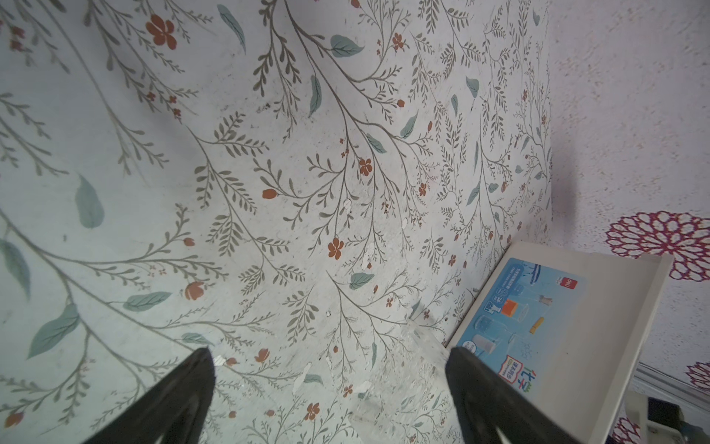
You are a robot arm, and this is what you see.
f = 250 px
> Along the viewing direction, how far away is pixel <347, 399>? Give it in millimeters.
283 millimeters
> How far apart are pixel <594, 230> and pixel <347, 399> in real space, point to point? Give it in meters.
0.657 meters
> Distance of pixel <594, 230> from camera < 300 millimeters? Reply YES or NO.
NO
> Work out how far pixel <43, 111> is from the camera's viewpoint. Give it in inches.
4.6 inches
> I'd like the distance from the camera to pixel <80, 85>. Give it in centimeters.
12.1 centimeters
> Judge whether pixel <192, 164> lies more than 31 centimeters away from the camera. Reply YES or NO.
NO
